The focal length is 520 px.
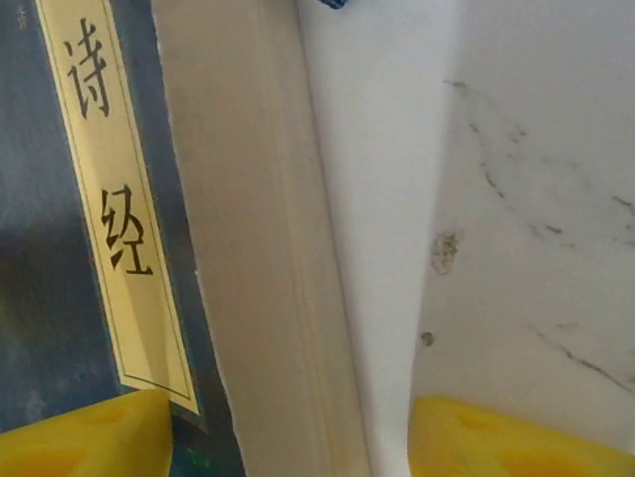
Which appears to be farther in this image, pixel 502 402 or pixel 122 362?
pixel 122 362

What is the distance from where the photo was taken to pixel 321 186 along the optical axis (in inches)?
3.78

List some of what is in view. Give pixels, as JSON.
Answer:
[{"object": "label", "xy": [113, 216]}]

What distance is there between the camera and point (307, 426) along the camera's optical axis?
9.0 cm

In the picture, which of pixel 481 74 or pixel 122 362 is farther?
pixel 122 362

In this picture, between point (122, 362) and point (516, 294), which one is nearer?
point (516, 294)

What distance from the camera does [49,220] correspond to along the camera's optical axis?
0.124 meters

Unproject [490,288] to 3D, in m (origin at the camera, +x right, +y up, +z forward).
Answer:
(0.028, -0.008, 0.086)

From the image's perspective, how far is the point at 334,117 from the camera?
93mm

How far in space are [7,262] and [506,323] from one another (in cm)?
12.9

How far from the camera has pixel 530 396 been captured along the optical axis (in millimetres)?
85

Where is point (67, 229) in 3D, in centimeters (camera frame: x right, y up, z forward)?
(-6.0, 0.2, 12.0)

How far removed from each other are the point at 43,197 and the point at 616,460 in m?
0.126

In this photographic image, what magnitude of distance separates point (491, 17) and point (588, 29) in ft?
0.044

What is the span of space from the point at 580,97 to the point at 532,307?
1.27 inches

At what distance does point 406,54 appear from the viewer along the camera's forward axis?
8.6 centimetres

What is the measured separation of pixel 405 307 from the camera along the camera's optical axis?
9.3 cm

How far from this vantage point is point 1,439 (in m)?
0.070
